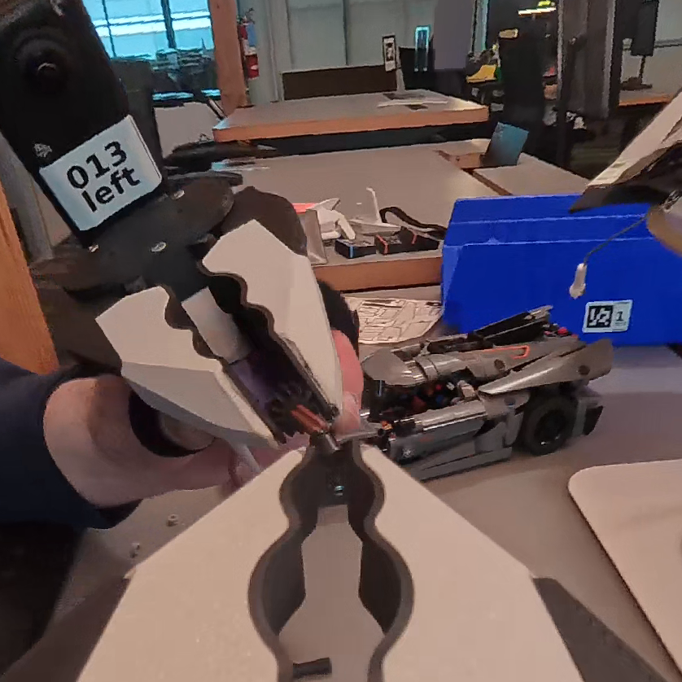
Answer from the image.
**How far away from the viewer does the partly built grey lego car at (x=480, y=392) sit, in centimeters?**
46.5 centimeters

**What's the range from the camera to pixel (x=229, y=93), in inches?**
191.5 inches

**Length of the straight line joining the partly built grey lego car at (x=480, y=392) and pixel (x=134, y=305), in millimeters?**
294 millimeters

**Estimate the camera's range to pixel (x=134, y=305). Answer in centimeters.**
22.7 centimeters

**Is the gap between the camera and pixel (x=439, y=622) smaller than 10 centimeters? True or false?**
true

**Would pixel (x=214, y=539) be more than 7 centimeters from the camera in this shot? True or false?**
true

